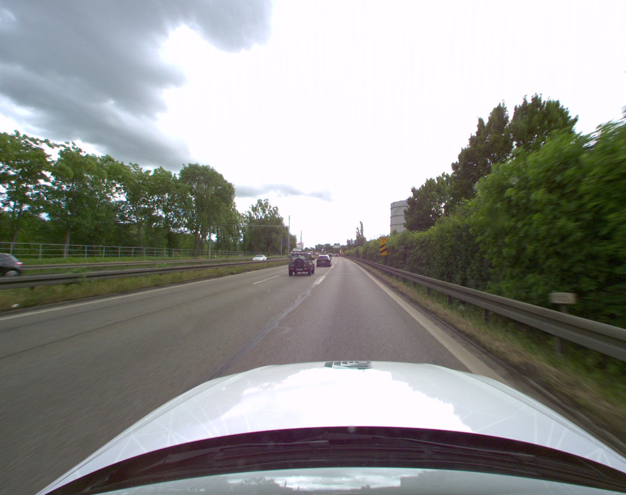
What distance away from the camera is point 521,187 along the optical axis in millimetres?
4808

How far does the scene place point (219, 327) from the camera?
20.7 ft

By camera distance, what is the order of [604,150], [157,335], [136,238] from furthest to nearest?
[136,238], [157,335], [604,150]

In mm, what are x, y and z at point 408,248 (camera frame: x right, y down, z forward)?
(5529, 41, 15891)

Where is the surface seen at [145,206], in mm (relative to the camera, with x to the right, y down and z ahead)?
(-24350, -5842, 45653)

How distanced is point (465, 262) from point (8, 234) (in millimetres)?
37981

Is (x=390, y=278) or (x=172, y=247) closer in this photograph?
(x=390, y=278)

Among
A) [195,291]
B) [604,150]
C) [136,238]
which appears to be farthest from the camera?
[136,238]

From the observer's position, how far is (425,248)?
40.0 ft

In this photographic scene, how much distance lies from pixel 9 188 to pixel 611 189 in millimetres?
39928

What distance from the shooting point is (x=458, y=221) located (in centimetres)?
831

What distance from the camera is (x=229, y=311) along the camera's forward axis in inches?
318

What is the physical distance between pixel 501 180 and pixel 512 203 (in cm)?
69

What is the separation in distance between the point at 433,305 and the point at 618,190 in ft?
15.1

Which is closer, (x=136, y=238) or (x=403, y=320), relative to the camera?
(x=403, y=320)

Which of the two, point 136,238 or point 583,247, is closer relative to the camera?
point 583,247

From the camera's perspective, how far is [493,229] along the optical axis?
532cm

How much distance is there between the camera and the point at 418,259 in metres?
13.7

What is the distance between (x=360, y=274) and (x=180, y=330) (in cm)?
1704

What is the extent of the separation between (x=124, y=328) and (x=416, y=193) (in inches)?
1123

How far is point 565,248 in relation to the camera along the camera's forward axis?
147 inches

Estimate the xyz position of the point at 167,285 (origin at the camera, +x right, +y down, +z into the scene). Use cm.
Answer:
(-701, 185, 1495)

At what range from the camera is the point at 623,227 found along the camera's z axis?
310cm
